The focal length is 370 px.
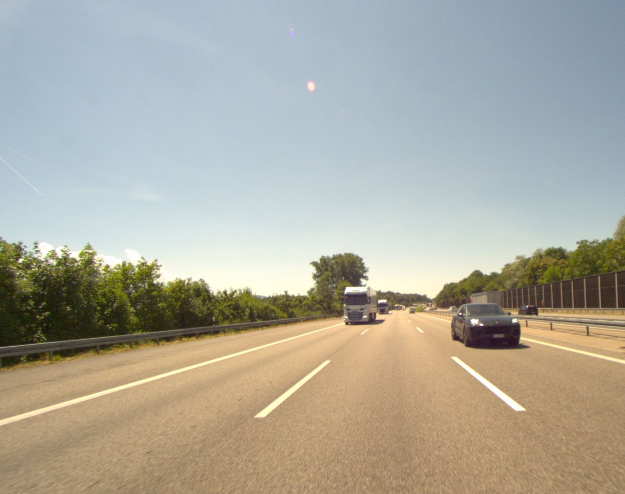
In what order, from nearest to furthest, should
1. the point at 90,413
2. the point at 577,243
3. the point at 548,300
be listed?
1. the point at 90,413
2. the point at 577,243
3. the point at 548,300

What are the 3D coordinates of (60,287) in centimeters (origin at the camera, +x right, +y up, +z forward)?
(-1110, -210, 1976)

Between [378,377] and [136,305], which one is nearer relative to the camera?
[378,377]

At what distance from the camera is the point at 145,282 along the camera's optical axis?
29.8 meters

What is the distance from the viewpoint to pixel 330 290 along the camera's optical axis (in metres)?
74.2

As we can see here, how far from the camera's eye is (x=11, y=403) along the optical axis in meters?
8.43

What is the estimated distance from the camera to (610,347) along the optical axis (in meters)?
10.8

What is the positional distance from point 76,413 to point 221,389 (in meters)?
2.45

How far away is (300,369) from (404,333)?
13443 mm

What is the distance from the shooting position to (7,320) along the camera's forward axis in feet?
55.0

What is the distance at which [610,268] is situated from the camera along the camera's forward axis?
46.4 m

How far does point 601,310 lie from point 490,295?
1775 cm

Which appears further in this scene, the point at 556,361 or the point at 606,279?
the point at 606,279

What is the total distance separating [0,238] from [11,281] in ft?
17.0

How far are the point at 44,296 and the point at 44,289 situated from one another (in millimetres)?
615

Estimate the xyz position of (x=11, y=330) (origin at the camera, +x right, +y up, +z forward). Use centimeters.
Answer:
(-1277, -391, 1903)

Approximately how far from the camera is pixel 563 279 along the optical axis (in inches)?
2449

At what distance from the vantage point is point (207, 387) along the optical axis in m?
8.74

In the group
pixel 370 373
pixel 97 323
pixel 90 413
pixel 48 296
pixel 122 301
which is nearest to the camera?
pixel 90 413

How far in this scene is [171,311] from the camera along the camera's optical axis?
101ft

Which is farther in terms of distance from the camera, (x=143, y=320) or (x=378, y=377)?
(x=143, y=320)

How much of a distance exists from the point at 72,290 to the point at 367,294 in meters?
24.2

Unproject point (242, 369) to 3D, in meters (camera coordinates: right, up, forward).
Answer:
(-1.92, -3.57, 10.86)
